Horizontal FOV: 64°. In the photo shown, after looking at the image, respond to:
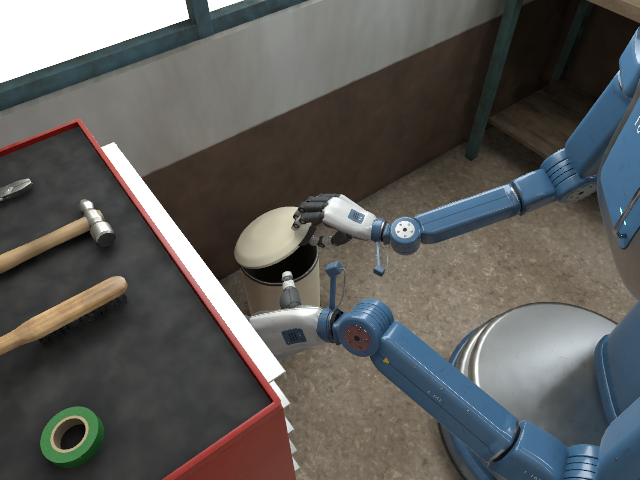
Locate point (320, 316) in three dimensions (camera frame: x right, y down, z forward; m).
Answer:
(0.001, 0.138, 0.918)

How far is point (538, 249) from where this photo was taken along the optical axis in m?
1.963

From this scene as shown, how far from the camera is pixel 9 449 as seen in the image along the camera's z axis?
0.576 metres

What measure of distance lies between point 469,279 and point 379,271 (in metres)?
0.744

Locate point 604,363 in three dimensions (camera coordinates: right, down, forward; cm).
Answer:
(72.5, 31.5, 129.6)

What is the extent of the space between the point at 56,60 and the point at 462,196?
5.185ft

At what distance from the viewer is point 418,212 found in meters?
2.094

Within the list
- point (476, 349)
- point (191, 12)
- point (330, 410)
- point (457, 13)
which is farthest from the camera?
point (457, 13)

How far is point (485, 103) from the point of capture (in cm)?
205.6

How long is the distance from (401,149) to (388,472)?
1.218m

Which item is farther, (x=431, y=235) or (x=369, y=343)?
(x=431, y=235)

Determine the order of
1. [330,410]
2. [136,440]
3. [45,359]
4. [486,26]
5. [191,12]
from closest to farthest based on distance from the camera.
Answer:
[136,440] < [45,359] < [191,12] < [330,410] < [486,26]

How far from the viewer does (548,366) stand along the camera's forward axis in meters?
1.336

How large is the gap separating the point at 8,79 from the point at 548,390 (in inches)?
57.43

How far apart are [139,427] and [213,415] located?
0.085 m

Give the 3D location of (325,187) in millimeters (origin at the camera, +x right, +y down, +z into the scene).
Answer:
(21, -199, 1927)

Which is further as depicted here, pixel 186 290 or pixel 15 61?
pixel 15 61

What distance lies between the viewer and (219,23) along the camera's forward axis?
125.9 cm

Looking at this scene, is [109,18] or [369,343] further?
[109,18]

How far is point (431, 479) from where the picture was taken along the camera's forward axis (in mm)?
1443

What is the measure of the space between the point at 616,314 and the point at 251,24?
1532 mm

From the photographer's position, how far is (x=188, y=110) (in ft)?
4.386

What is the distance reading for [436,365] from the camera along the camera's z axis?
85.1cm
